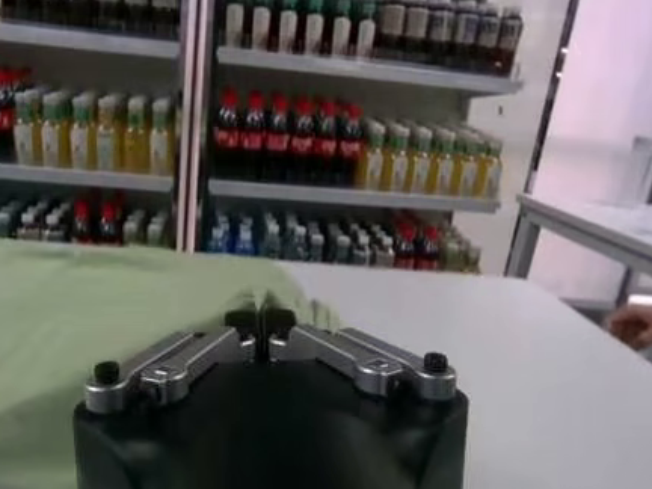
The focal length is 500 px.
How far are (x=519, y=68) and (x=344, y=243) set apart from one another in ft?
2.34

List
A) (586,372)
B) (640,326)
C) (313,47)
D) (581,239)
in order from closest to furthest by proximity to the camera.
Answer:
(586,372)
(640,326)
(581,239)
(313,47)

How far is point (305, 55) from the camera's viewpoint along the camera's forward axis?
4.503ft

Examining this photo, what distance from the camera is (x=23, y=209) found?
4.705 ft

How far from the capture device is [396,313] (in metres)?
0.55

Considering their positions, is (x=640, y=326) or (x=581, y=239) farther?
(x=581, y=239)

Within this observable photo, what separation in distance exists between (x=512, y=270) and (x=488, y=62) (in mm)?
605

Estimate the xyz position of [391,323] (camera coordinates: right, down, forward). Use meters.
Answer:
(0.065, 0.081, 0.523)

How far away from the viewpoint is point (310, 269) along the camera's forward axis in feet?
2.08

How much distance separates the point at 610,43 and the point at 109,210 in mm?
2025

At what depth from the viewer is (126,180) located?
131.2cm

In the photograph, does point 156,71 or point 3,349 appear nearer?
point 3,349

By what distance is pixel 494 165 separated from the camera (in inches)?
60.33

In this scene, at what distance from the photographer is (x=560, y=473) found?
346 mm

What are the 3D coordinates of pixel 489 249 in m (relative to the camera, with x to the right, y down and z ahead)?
(0.515, 0.016, 1.657)

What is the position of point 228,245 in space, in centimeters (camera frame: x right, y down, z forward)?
(-29.0, 0.2, 146.1)

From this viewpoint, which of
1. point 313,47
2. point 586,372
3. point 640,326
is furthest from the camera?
point 313,47

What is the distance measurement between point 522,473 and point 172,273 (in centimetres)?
38.0

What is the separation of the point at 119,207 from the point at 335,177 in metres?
0.65

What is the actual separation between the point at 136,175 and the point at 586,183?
1924 mm

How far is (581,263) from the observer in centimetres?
241.7

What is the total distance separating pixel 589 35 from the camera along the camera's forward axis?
2.08 metres
